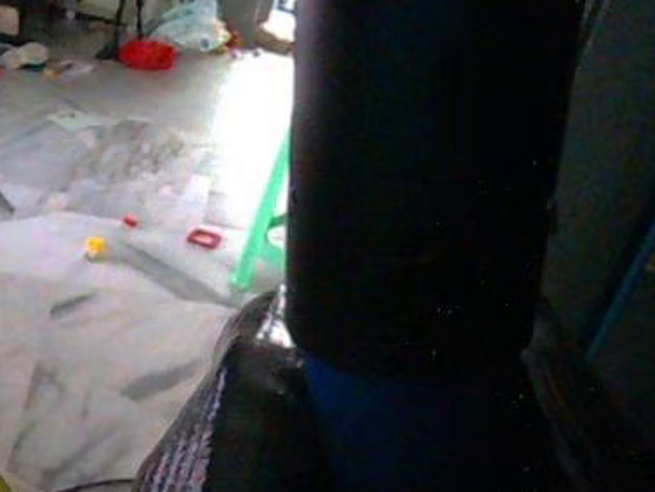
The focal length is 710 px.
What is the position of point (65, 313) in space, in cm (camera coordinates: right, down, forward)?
(-49.1, 12.8, 131.4)

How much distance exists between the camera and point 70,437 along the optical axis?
105.9 centimetres

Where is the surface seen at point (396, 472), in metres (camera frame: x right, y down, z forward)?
(0.007, 0.021, 0.066)

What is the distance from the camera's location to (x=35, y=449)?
102.5 cm

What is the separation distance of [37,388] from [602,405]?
3.934 feet

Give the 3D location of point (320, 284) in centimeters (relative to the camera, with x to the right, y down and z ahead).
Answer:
(-0.1, 0.3, 6.3)

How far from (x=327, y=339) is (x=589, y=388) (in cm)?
2.6

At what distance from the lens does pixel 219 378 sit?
2.88 inches

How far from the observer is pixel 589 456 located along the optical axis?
0.06m

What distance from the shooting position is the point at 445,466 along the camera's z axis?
66 millimetres

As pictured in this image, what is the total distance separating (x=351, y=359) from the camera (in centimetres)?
6.3

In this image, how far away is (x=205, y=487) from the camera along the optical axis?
0.06 m

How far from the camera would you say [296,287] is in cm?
6.5

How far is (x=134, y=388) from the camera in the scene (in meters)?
1.18

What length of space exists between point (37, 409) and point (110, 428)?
4.66 inches

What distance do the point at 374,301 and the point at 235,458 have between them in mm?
18
